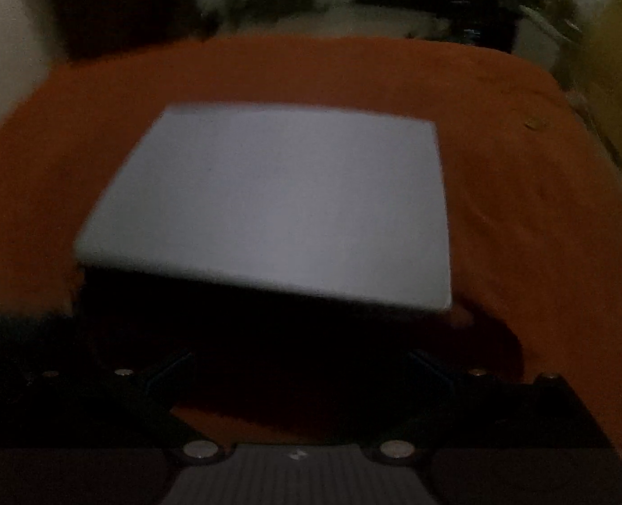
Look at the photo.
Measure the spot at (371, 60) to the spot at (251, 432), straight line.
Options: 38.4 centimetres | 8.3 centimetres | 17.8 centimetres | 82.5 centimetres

82.5 centimetres

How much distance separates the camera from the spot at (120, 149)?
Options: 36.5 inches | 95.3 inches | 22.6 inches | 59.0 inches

22.6 inches

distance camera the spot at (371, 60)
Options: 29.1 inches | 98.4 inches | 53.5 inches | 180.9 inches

29.1 inches

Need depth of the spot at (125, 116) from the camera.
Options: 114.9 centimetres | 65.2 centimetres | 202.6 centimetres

65.2 centimetres

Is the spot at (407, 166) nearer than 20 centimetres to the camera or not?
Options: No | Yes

No

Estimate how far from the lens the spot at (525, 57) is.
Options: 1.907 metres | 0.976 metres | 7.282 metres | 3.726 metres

0.976 metres

